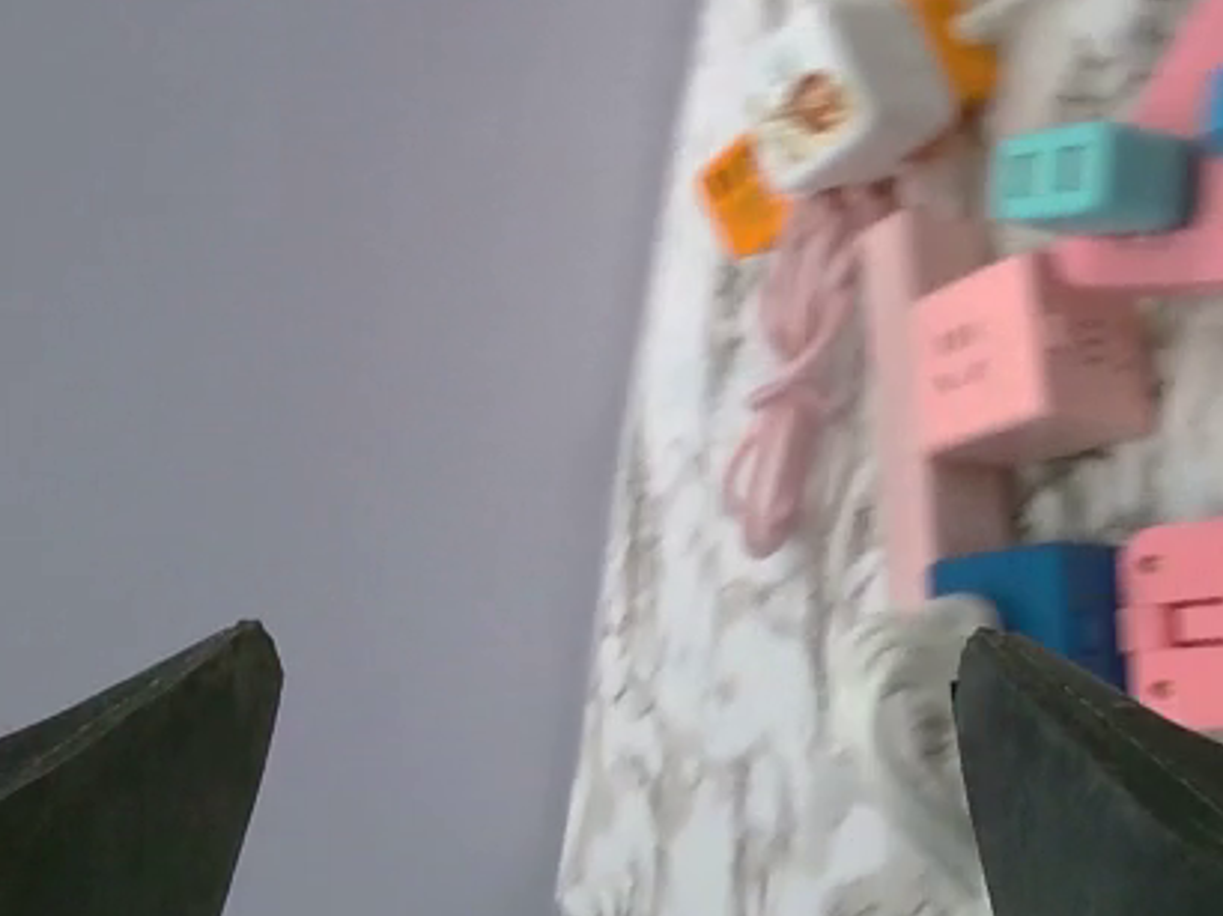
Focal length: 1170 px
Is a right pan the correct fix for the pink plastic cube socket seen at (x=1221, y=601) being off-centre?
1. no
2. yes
2.
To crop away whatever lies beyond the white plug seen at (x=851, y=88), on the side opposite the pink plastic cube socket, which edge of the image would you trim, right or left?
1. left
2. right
1.
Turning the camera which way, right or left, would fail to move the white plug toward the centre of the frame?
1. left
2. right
1.
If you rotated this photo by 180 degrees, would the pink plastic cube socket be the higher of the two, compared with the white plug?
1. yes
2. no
1.
